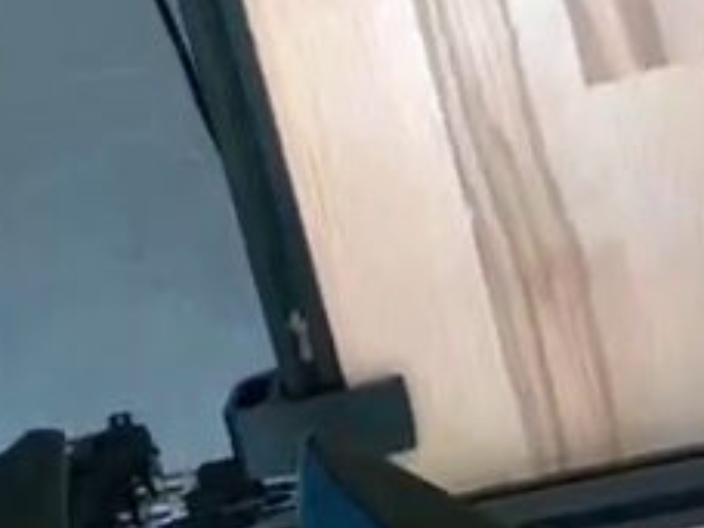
point (118, 517) depth value: 42.8 centimeters
distance camera to point (121, 26): 108.7 centimeters
lens-to-point (687, 467) distance: 34.6 centimeters
Euclidean distance point (643, 328) to point (591, 4): 10.5 centimeters
3D distance between point (41, 149) and point (121, 26): 16.3 centimeters
more distant of point (643, 328) / point (121, 396): point (121, 396)
camera depth of point (41, 149): 109.3 centimeters
